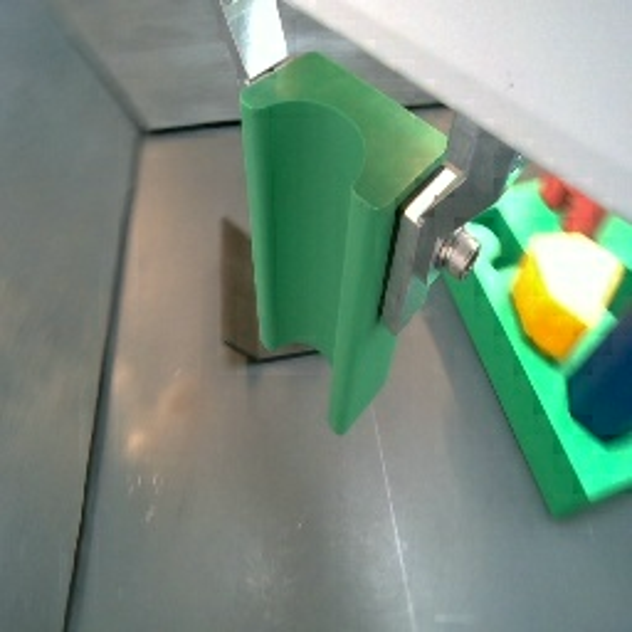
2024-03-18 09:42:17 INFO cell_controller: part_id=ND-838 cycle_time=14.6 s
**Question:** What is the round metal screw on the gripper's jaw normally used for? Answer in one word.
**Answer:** Fastening

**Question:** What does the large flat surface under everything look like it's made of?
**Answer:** It looks like it's made of metal.

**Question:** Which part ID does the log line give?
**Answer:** The log line gives the part ID as ND-838.

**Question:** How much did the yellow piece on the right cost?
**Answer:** I can't tell the yellow piece's price from a photo.

**Question:** The spot at x=223, y=519 is less than 20 centimeters from camera, true? (Y/N)
**Answer:** N

